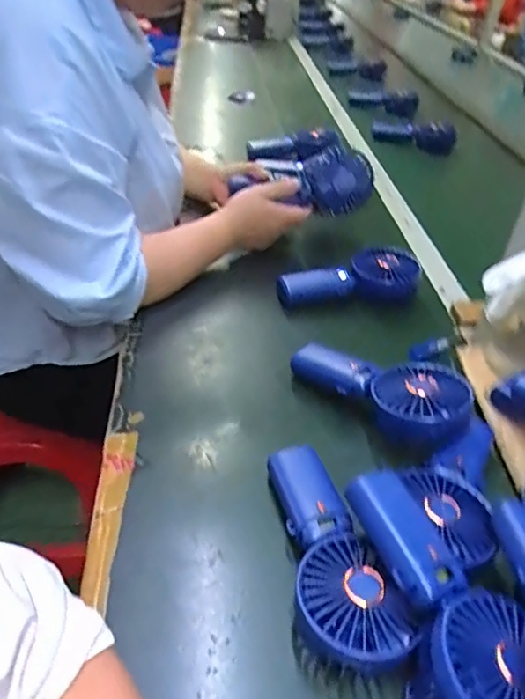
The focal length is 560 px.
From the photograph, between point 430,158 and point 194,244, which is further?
point 430,158

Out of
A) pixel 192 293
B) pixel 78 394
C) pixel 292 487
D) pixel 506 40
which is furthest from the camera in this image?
pixel 506 40

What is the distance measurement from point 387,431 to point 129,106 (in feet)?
1.430

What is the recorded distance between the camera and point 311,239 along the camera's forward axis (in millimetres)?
804

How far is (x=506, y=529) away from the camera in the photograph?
0.384 metres

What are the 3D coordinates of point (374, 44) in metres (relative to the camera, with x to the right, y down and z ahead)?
(0.421, -1.145, 2.100)

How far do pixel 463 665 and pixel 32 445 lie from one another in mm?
747

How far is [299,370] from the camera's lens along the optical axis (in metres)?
0.574

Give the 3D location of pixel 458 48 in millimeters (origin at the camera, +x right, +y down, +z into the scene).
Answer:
(736, -1130, 2104)

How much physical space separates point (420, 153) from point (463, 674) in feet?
3.969

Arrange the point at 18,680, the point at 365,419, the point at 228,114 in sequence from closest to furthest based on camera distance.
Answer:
the point at 18,680, the point at 365,419, the point at 228,114

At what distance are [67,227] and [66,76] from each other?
14.1 centimetres

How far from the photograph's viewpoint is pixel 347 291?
0.696 meters

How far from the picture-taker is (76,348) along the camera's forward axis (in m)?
0.730

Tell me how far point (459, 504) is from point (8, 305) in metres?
0.574

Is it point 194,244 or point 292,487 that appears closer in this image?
point 292,487

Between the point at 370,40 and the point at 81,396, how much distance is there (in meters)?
1.905

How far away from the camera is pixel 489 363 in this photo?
1.975 feet

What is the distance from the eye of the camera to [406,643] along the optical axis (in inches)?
13.43

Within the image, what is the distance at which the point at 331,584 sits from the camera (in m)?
0.374

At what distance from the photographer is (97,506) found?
1.454ft

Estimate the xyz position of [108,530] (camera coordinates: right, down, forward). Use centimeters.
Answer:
(-11.7, 13.8, 42.7)

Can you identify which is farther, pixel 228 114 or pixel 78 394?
pixel 228 114
